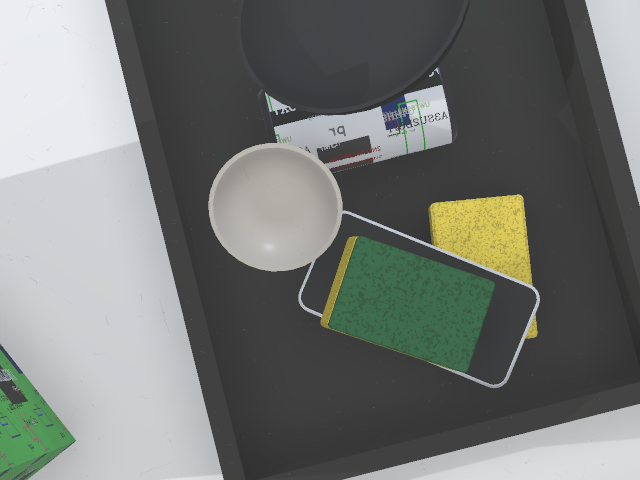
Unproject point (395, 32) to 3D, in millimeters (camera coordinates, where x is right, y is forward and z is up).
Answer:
(49, 1083, 134)

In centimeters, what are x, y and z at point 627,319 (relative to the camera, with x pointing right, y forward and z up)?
(20.9, 113.5, -5.4)

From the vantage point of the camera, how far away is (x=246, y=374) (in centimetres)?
113.4

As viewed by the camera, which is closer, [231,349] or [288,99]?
[288,99]

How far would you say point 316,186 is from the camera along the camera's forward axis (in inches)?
42.66

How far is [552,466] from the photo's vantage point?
44.65 inches

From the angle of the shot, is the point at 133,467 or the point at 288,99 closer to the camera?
the point at 288,99

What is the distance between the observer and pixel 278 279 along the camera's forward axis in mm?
1138

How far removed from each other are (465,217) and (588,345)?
124 mm

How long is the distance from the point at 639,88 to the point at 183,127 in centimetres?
31.4

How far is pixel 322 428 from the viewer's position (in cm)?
113.2

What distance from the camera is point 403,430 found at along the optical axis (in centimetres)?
113.2

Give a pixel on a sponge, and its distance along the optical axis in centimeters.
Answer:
[408, 303], 105.4 centimeters

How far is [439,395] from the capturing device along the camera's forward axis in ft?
3.720

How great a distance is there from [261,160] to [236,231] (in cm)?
4.9

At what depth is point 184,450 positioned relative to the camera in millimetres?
1134

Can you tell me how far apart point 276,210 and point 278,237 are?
1.8 centimetres
